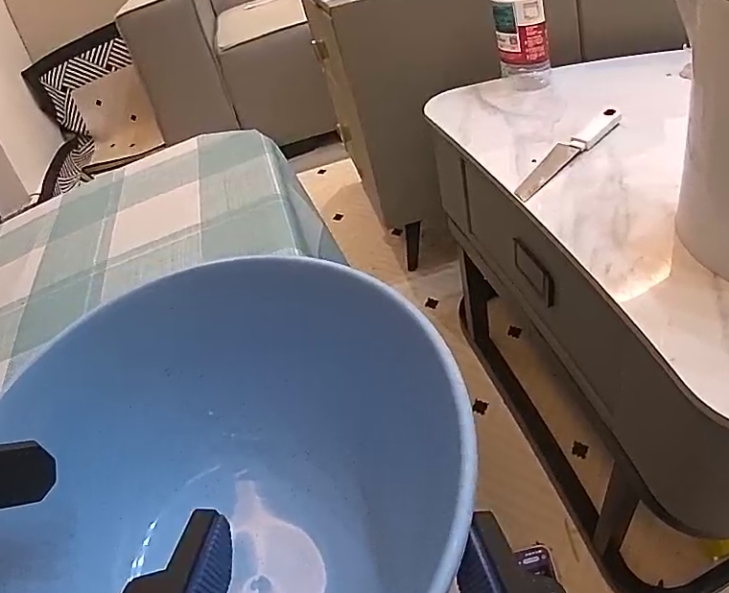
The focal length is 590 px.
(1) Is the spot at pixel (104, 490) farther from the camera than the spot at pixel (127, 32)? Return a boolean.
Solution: false
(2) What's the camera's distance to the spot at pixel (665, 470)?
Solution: 15.1in
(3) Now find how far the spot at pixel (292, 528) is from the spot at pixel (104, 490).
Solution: 2.8in
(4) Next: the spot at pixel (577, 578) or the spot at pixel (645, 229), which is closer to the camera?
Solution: the spot at pixel (645, 229)
